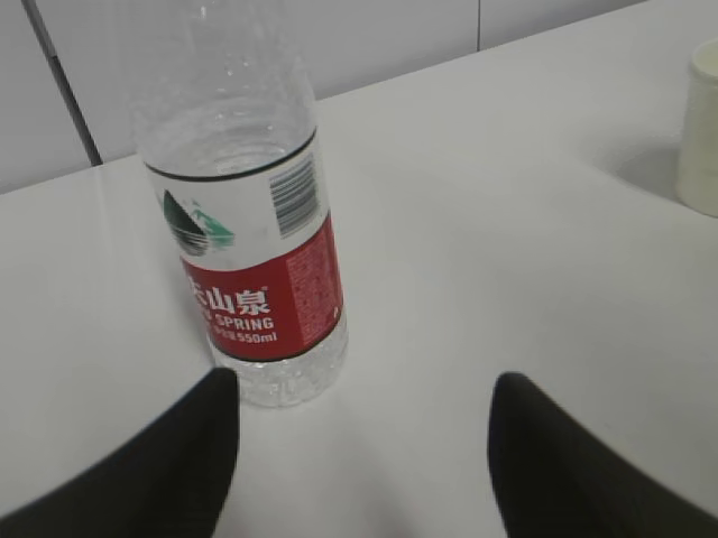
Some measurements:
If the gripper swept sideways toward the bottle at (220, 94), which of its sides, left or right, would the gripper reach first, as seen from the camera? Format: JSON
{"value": "right"}
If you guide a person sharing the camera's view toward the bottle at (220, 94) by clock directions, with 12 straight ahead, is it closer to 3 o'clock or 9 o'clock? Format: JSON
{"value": "9 o'clock"}
